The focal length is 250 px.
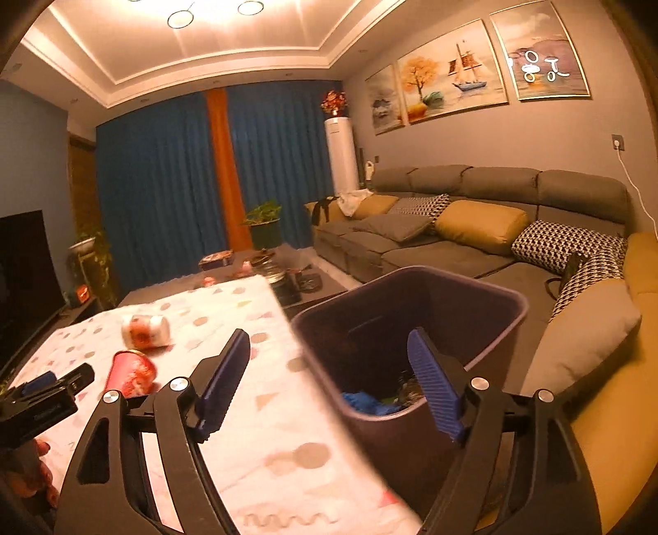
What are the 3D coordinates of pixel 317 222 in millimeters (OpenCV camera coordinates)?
(-111, -509, 2739)

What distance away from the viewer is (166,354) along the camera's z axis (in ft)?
1.123

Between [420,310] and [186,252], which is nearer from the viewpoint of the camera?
[420,310]

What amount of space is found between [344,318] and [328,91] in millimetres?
3701

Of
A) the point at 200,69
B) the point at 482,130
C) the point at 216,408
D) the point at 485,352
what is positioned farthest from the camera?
the point at 200,69

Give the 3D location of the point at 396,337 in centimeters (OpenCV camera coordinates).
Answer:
(11.5, 11.4, 40.3)

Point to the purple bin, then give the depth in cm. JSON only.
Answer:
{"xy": [485, 329], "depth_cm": 27.8}

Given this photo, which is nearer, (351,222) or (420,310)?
(420,310)

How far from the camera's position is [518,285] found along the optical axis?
0.838 metres

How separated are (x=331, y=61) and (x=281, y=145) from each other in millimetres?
1326

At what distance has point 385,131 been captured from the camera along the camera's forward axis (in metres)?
2.594

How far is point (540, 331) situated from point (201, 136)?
353.5 centimetres

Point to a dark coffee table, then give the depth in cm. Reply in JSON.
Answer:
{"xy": [331, 286], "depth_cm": 112.1}

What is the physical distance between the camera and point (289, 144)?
3031 mm

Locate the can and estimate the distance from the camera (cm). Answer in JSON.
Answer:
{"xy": [132, 373], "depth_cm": 21.6}

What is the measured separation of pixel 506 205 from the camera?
1.343 meters

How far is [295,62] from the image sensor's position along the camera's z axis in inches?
93.97

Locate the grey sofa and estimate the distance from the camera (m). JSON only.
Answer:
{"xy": [452, 247], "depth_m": 1.463}

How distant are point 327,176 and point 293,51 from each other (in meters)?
1.815

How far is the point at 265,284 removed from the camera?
58.2cm

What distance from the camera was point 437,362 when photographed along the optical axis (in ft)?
0.277
